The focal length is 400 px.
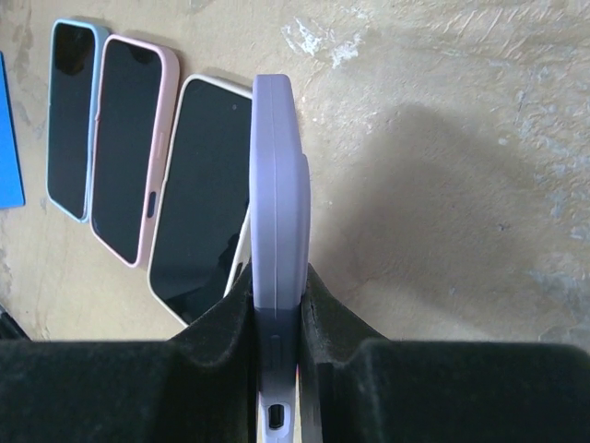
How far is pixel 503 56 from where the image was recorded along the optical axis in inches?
5.72

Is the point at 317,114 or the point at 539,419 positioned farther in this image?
the point at 317,114

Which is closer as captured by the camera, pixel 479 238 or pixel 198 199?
pixel 479 238

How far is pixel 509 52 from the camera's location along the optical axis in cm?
14.4

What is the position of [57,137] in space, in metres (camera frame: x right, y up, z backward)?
(-0.197, 0.069, -0.326)

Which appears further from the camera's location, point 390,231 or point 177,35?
point 177,35

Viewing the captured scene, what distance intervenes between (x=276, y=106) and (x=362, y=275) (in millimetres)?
106

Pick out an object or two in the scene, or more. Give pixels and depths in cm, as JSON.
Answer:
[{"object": "lavender-cased phone", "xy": [277, 194], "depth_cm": 8.4}]

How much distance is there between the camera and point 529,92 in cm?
14.2

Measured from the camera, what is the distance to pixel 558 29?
135 mm

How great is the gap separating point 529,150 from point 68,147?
0.318 m

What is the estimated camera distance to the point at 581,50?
13.2cm

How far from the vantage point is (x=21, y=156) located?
40.6cm

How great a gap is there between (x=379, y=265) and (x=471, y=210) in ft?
0.152

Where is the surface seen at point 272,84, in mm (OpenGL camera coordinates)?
(-7, 39, -116)

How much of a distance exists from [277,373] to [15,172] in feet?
1.422

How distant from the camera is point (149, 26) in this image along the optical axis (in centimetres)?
25.9

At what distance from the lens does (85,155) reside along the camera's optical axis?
0.993 ft
